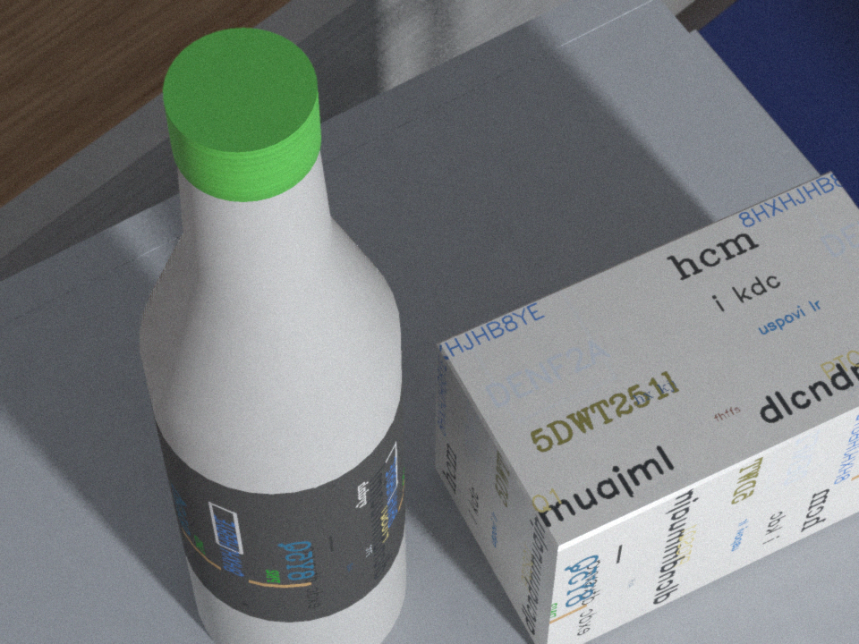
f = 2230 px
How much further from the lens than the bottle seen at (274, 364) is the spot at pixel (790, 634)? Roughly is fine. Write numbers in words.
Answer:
fourteen centimetres
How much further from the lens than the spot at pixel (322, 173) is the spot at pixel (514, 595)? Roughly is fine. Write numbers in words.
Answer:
sixteen centimetres
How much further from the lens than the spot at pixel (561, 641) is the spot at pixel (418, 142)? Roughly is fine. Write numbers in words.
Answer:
ten centimetres
